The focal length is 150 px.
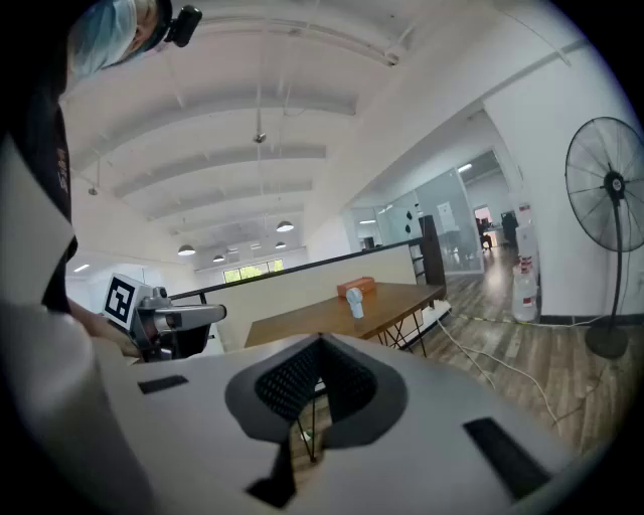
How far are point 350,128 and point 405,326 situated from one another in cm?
360.6

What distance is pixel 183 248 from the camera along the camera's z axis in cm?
338.6

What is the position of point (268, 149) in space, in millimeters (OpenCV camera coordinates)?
(-1292, -2536, 2965)

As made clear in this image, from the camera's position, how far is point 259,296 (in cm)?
93.9

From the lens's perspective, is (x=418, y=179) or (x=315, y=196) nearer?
(x=418, y=179)

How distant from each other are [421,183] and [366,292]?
3.931 metres

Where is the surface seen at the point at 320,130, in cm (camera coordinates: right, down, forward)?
(-7.1, -279.6, 272.7)

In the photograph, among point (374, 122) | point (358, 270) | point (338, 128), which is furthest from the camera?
point (338, 128)

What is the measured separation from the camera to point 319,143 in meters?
3.190

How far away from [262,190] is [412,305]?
15.718 feet

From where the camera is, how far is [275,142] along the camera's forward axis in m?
2.813

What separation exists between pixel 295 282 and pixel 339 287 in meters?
0.327

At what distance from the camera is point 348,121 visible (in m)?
2.467

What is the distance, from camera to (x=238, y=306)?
2.913 feet

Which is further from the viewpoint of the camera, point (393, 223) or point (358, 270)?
point (393, 223)

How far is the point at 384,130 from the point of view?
6.148ft

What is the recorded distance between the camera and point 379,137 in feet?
6.603
